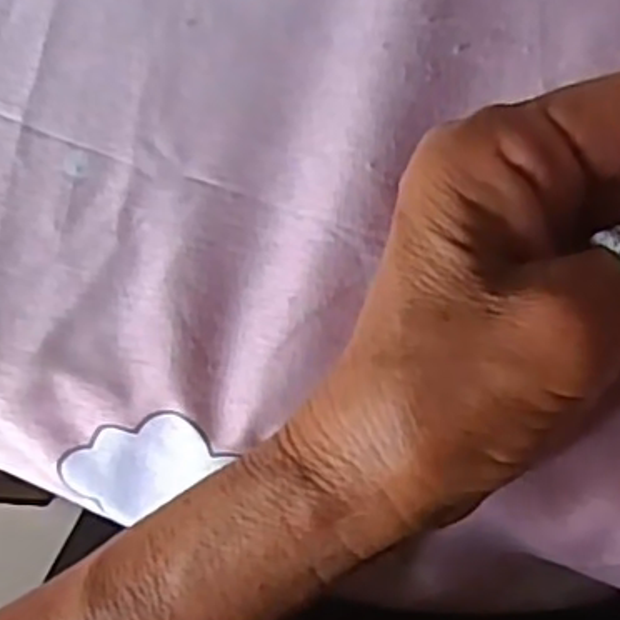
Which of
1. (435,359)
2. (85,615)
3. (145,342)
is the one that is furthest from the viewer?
(145,342)

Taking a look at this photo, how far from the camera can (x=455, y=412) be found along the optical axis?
18.7cm

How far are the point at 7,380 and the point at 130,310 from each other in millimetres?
42

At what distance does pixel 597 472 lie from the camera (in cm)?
24.6

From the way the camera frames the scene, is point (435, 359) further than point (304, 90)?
No

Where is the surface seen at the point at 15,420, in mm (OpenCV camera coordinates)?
(-87, 34, 289)

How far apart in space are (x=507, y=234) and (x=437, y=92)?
86 millimetres

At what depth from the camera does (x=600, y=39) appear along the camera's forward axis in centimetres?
27.3

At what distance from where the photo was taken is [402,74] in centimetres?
27.6

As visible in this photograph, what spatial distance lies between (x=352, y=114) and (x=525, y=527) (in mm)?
127

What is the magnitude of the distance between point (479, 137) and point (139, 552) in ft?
0.40

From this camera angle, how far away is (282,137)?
0.28 metres

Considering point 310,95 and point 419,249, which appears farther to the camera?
point 310,95

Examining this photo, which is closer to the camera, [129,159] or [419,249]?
[419,249]

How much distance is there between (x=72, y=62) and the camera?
300 millimetres

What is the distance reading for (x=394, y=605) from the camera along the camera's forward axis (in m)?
0.28

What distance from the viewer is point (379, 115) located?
27.5cm

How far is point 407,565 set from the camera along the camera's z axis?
0.27m

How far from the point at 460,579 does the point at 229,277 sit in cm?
11.2

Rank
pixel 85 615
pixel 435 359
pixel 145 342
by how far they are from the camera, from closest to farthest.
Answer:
pixel 435 359
pixel 85 615
pixel 145 342

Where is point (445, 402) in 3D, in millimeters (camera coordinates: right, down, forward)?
(28, 19, 188)

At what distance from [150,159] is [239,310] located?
0.174 feet

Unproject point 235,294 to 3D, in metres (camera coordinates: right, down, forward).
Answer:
(-0.021, -0.004, 0.277)
